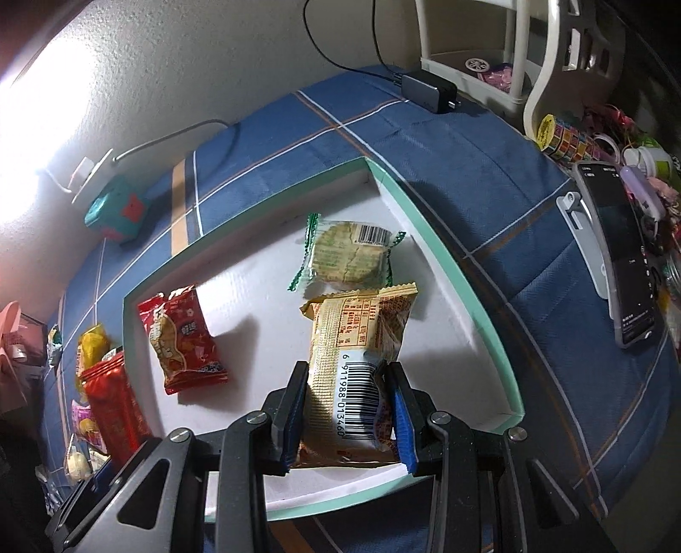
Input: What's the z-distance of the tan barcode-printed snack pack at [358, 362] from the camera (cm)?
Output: 10.1 cm
